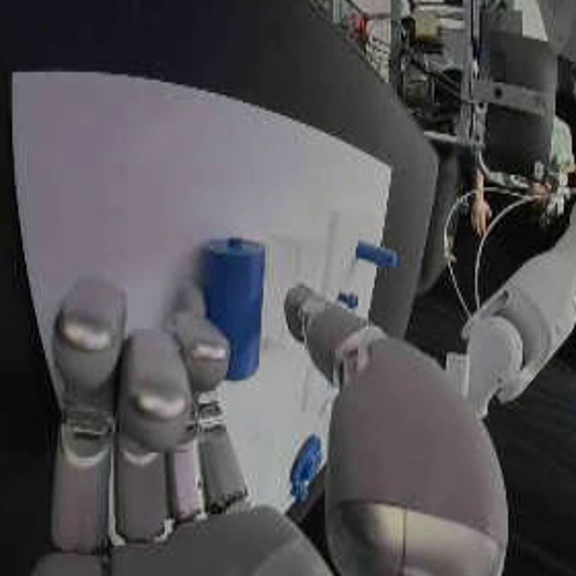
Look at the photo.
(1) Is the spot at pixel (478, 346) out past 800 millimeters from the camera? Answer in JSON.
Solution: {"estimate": false}
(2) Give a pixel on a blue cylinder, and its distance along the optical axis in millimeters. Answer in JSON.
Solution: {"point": [233, 301], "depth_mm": 131}
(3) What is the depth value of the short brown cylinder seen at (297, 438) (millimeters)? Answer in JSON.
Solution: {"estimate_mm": null}
